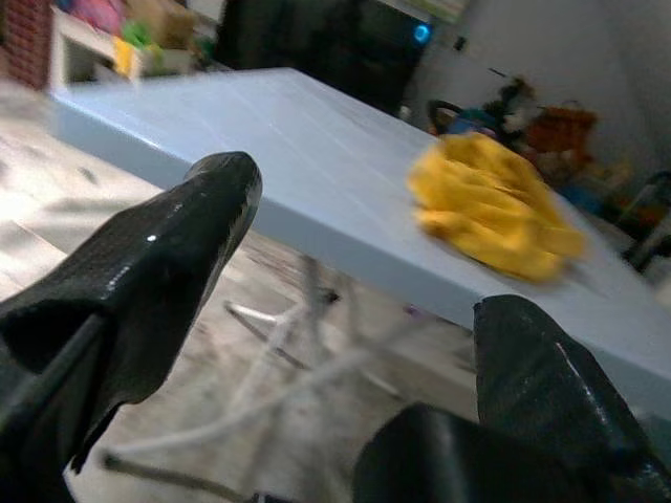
Which is farther out, the point at 163,119 or the point at 511,413?
point at 163,119
What's the camera depth reading for the point at 164,166 in millimeters?
390
What's farther from the viewpoint: the point at 102,425 or the point at 105,456?
point at 105,456
What distance is the point at 216,479 from the camera at in millimeters?
831
